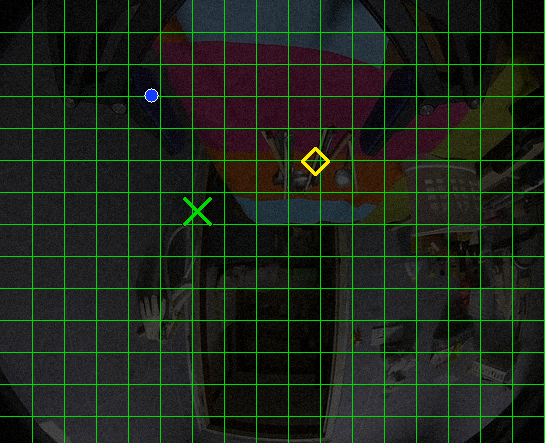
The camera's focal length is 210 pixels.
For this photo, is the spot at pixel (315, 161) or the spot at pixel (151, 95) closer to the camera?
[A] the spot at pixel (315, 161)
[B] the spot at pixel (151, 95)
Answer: B
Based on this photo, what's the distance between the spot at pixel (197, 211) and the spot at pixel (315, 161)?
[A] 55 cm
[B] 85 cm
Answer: B
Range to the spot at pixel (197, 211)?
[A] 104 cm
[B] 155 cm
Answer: A
